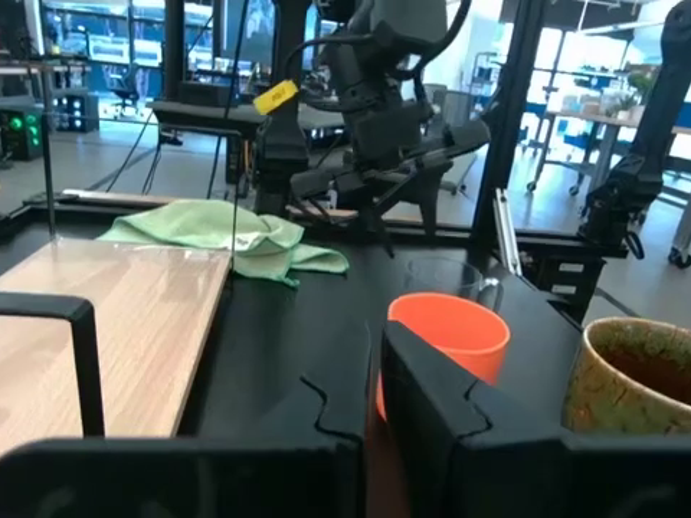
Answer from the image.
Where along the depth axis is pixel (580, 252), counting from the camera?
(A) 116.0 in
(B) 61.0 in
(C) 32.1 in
(C) 32.1 in
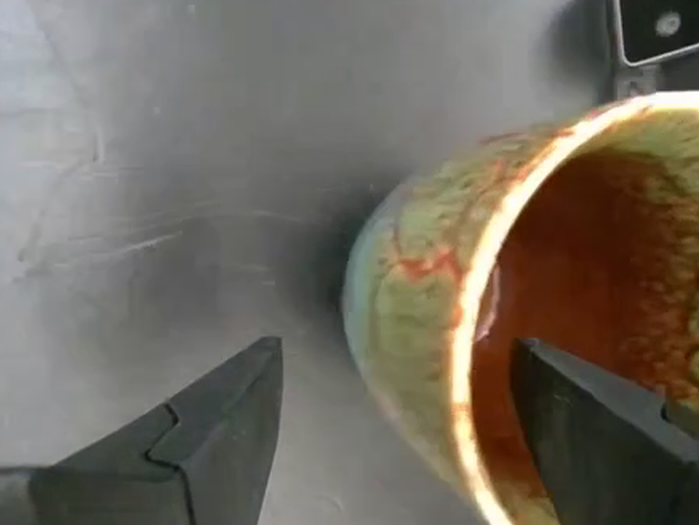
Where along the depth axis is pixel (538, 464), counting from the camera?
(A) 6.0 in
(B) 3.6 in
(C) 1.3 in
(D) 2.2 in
(B) 3.6 in
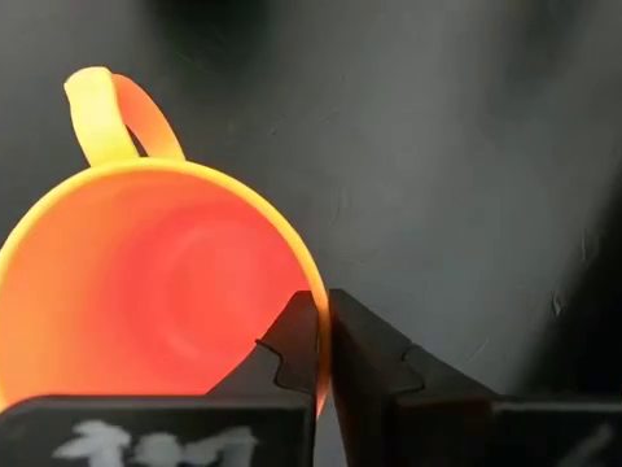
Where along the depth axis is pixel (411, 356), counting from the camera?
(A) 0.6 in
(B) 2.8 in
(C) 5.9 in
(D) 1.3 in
(B) 2.8 in
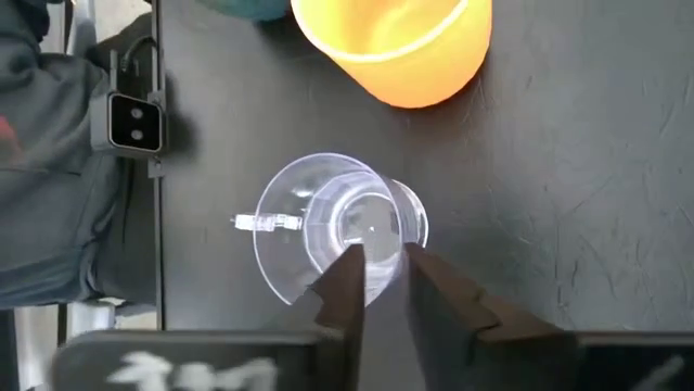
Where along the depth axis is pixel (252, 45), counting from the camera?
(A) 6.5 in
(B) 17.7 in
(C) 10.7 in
(C) 10.7 in
